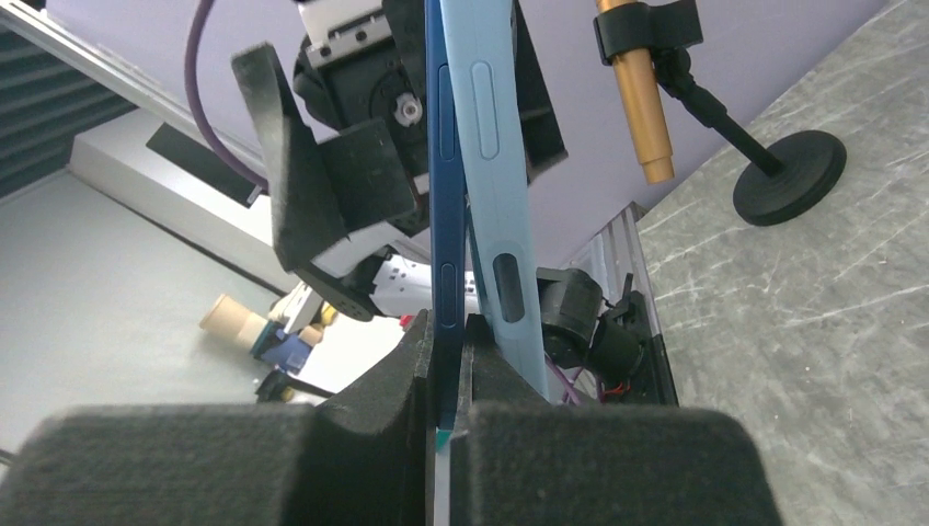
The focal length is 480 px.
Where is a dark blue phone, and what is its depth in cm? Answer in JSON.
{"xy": [446, 169], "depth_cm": 9.9}
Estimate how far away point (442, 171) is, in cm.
9.9
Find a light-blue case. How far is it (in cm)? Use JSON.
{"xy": [507, 276], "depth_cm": 10.5}
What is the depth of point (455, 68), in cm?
8.7
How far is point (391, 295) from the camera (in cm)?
56.4
